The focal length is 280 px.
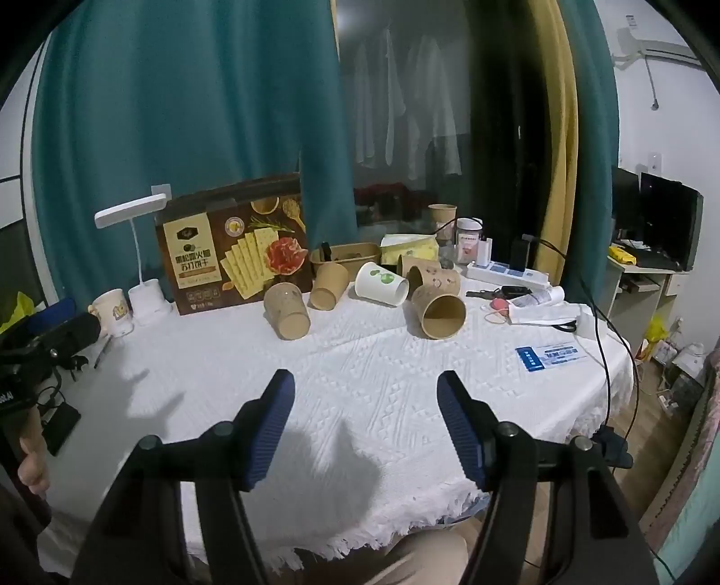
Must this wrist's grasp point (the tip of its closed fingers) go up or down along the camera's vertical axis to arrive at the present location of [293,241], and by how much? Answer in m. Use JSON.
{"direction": "up", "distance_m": 0.162}

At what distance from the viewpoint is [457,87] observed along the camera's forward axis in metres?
1.06

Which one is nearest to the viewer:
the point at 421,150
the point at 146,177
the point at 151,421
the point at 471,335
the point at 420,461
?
the point at 420,461

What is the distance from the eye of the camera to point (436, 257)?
0.60m

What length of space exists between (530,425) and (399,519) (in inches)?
7.18

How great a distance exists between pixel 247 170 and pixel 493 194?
1041mm

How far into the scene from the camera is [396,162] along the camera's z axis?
4.111 feet

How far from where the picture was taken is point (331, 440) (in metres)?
0.28

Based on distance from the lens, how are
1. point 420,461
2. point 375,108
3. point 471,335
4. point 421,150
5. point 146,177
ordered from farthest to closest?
point 421,150 > point 375,108 > point 146,177 > point 471,335 > point 420,461

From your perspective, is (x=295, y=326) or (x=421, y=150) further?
(x=421, y=150)

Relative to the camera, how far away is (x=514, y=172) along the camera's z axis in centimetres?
94.3

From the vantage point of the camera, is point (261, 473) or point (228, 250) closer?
point (261, 473)

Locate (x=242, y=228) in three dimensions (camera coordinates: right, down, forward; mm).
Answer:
(-253, -150, 520)

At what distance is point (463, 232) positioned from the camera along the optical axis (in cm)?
65.4

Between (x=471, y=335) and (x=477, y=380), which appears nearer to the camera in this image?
(x=477, y=380)

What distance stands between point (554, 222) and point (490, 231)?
15.98 inches

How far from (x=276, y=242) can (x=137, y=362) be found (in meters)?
0.39

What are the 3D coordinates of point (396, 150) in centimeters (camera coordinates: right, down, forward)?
(15.8, -76.0, 123.7)

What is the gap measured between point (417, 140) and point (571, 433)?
4.708ft

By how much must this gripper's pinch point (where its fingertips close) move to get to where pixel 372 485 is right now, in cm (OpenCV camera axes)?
(0.6, 14.3, 9.5)

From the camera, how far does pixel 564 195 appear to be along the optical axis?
2.464 feet

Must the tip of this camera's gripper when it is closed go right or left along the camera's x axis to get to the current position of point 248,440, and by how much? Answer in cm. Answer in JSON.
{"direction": "left", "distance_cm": 3.4}

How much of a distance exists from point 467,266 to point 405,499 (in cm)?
52.8

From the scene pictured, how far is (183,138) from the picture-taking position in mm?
472

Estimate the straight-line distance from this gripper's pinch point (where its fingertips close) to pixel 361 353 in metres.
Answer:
0.29

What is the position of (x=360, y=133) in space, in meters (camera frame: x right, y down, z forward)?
(-0.019, -0.776, 1.114)

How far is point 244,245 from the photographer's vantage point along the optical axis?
1.759ft
